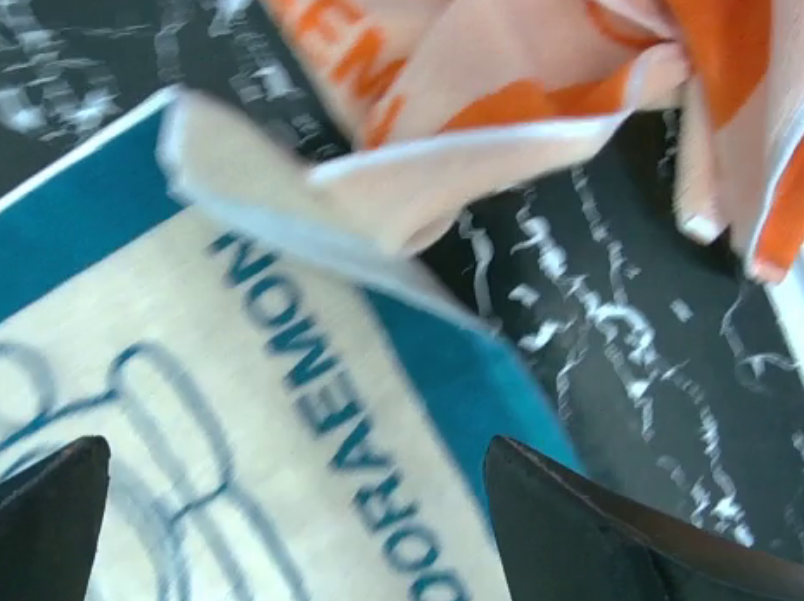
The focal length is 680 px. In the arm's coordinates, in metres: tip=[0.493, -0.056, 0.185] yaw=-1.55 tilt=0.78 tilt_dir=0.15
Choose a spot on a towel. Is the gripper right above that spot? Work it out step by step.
Towel: at (478, 68)
Going straight down, the gripper lands at: (344, 368)
Offset right in the picture ≈ 0.052 m
Offset up in the picture ≈ 0.118 m
Picture right, in the arm's axes = (cos(yaw), sin(yaw)) = (cos(-1.55), sin(-1.55)) = (0.021, -1.000)
Picture up, in the arm's axes = (-sin(yaw), cos(yaw)) = (1.000, 0.021)
Move = offset right × picture right + offset up × picture up = 0.052 × (0.021, -1.000) + 0.118 × (1.000, 0.021) = (0.119, -0.050) m
Goal = tip + move = (0.493, -0.056) + (0.119, -0.050) = (0.612, -0.106) m
Length of the move = √(0.119² + (-0.050)²) = 0.129 m
Lined up (within 0.02 m)? 0.129 ≥ 0.02, so no
